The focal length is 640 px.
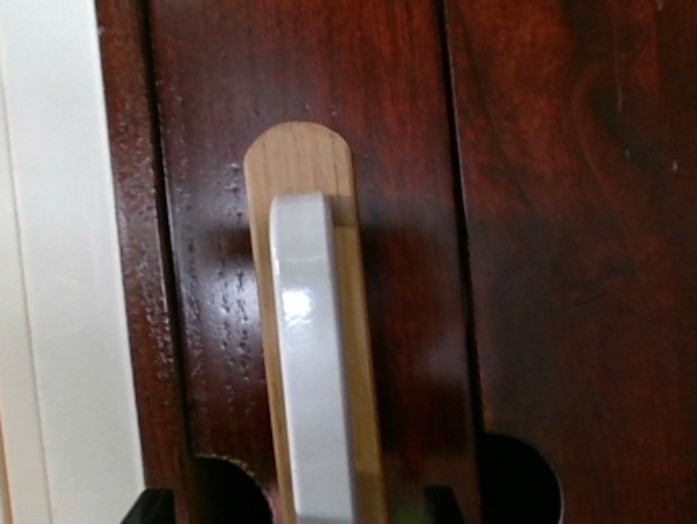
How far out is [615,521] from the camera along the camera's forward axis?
0.585 feet

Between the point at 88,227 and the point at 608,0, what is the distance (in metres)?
0.156

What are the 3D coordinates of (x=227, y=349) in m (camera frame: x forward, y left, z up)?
(0.180, 0.034, -0.025)

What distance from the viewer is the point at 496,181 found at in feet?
0.578

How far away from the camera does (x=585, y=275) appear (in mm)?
177

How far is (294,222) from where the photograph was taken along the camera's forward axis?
14.9 cm

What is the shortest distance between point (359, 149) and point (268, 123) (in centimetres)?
2.6

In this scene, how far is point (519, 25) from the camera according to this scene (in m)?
0.175

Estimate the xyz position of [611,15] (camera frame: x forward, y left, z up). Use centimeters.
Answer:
(17.5, -7.1, 6.6)

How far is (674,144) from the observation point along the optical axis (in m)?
0.176

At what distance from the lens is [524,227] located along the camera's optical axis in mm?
176

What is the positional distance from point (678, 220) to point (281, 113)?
0.112m

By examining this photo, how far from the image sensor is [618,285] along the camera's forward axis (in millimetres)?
177

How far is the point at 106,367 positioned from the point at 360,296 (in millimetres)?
77

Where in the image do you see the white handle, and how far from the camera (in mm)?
[314,366], 148 mm
